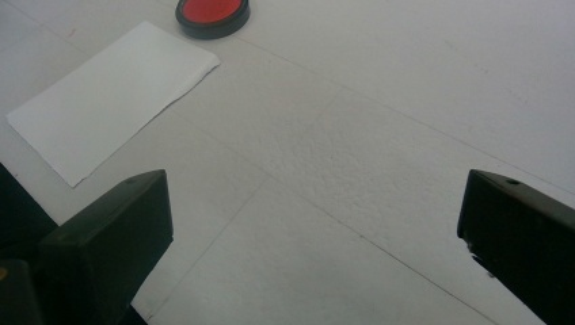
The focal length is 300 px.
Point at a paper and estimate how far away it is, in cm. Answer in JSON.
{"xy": [107, 102], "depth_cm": 24.0}
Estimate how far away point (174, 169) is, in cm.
20.4
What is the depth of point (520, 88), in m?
0.211
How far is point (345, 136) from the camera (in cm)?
20.5
